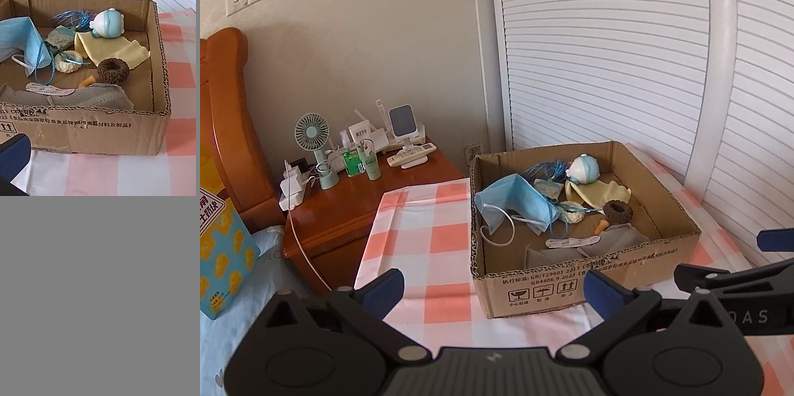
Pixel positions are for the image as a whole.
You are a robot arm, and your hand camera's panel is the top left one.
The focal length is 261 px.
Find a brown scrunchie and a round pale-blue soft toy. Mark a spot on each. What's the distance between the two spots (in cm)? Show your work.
Brown scrunchie: at (113, 71), depth ≈ 33.1 cm
Round pale-blue soft toy: at (109, 23), depth ≈ 39.8 cm
Offset across the image ≈ 7.6 cm
Depth offset = 39.8 - 33.1 = 6.7 cm
Total distance = sqrt(offset across the image^2 + depth offset^2) = sqrt(7.6^2 + 6.7^2) = 10.1 cm
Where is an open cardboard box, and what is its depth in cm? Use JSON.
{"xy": [61, 128], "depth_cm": 24.8}
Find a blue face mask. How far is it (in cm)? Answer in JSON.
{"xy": [12, 42], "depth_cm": 35.8}
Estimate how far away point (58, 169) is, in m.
0.270
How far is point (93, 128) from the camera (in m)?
0.245
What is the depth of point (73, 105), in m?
0.295
